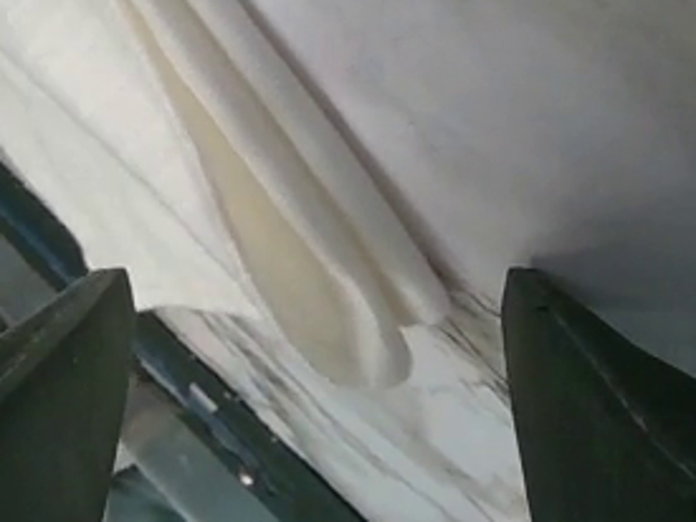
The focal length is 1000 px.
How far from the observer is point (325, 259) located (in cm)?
18.5

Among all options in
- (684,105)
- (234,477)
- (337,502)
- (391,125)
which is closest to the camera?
(684,105)

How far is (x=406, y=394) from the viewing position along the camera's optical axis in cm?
23.2

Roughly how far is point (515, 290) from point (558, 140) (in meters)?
0.027

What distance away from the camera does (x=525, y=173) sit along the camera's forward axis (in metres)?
0.130

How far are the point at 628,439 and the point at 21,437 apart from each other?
5.8cm

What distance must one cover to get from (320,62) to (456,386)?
80 millimetres

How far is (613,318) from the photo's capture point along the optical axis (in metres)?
0.139

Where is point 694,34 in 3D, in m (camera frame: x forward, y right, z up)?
(0.092, 0.033, 0.021)

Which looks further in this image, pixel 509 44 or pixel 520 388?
pixel 520 388

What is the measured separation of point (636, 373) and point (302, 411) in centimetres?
22.9

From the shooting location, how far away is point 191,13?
16.6cm

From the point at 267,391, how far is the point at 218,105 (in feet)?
0.598

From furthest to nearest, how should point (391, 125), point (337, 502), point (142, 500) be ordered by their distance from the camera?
point (142, 500)
point (337, 502)
point (391, 125)

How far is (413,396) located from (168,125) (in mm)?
81

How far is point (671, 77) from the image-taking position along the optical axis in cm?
9.8

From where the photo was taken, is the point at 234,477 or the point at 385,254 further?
the point at 234,477

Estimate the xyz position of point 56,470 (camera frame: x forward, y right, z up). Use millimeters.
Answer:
(112, -32, -23)

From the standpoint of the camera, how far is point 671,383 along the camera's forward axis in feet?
0.322

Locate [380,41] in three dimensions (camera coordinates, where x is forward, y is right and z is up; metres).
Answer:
(0.133, 0.004, 0.030)

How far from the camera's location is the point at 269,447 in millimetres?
417

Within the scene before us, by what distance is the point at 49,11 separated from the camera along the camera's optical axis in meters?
0.228

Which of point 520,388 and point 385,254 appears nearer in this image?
point 520,388
